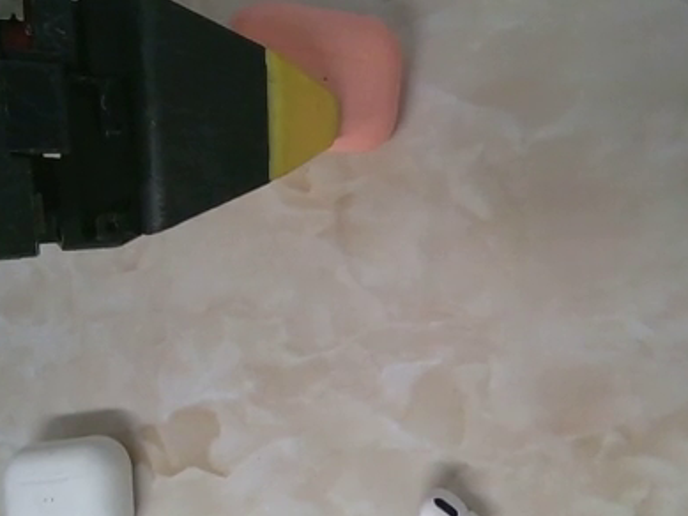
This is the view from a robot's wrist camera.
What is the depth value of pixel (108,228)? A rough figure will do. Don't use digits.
Eighteen centimetres.
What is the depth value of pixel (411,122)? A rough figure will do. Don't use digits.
Twenty-four centimetres.
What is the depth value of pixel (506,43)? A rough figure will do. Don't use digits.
Twenty-three centimetres.
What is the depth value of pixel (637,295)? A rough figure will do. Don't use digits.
Twenty centimetres.
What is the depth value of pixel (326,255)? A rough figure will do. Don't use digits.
Twenty-five centimetres.
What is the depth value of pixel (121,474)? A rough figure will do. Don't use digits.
Twenty-seven centimetres.
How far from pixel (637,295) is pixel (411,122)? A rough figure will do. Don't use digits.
Ten centimetres.
